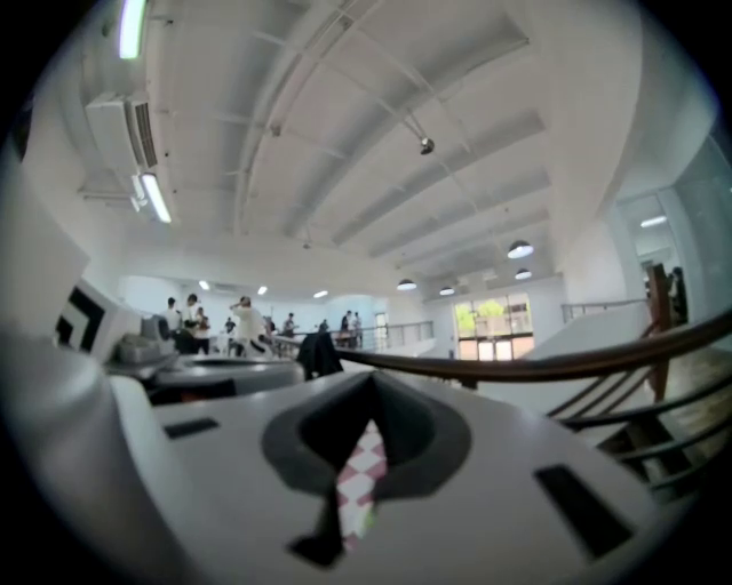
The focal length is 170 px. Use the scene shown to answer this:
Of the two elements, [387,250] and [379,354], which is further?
[387,250]

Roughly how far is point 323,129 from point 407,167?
5.014ft

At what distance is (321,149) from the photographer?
1969mm

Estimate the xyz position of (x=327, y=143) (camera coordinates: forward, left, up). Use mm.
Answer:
(1961, 594, 2011)

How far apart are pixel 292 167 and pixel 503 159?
11.389 ft

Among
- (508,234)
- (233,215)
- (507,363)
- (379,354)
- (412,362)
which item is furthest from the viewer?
(508,234)

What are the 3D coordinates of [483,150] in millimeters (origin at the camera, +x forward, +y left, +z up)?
(1996, -1794, 2168)

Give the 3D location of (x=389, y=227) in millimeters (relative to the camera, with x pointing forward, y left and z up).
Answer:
(4310, -504, 1527)

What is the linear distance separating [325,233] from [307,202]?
1.34m

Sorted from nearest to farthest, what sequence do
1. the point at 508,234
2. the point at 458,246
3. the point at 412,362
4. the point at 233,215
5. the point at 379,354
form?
1. the point at 412,362
2. the point at 379,354
3. the point at 233,215
4. the point at 508,234
5. the point at 458,246

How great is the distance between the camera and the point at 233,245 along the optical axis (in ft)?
10.84

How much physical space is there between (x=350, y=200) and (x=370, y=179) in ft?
2.15

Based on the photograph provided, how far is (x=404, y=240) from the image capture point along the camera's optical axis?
471.5cm

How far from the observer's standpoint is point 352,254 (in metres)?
5.03

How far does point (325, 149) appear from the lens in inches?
78.55

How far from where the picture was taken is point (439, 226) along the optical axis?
3996 mm

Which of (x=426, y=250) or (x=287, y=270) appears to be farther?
(x=426, y=250)

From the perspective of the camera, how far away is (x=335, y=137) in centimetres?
189.1

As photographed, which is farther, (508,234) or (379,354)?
(508,234)

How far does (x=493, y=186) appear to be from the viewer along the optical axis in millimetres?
2677

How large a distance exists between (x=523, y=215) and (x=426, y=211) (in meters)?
2.48

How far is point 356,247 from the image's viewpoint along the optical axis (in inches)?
201.22

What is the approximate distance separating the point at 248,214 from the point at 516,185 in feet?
18.03
